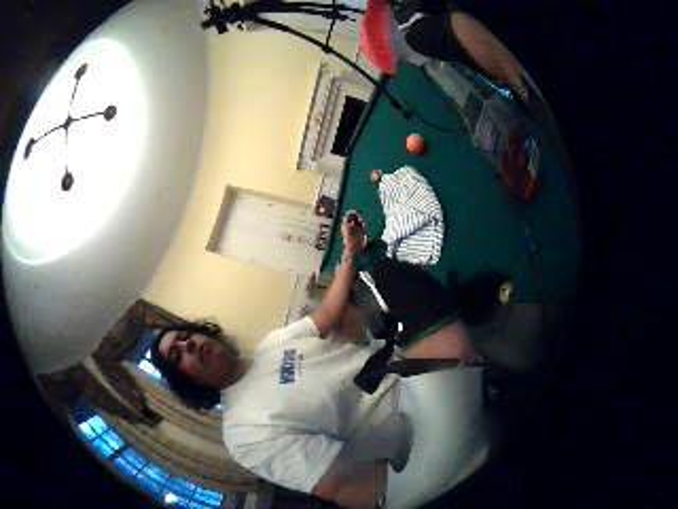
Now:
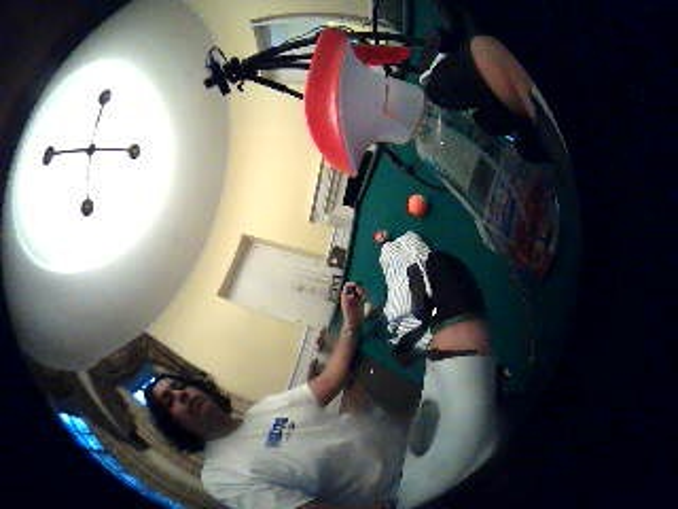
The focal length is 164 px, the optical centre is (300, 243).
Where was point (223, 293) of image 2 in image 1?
[211, 247]
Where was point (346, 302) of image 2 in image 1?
[346, 230]
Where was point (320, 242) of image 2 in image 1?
[308, 191]
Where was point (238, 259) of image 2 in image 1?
[223, 211]
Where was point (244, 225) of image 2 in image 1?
[228, 176]
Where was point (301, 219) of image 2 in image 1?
[288, 167]
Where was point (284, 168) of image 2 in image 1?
[270, 114]
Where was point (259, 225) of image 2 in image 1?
[243, 175]
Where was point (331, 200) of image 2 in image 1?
[319, 148]
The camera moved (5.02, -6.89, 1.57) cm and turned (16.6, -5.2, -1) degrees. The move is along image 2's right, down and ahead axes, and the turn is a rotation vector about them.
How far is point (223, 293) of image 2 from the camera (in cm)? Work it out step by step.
Same point in image 1: (211, 247)
Lens distortion: too large to triangulate
Depth by eye ~ 319.7 cm
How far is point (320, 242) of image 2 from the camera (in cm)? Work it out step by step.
Same point in image 1: (308, 191)
Lens distortion: small
Corrected for the turn = (308, 191) rotated by (-16.6, 5.2, 1) degrees = (323, 240)
Shift in x = 323 - 320 = 3 px, too small to triangulate
Depth by eye ~ 334.8 cm
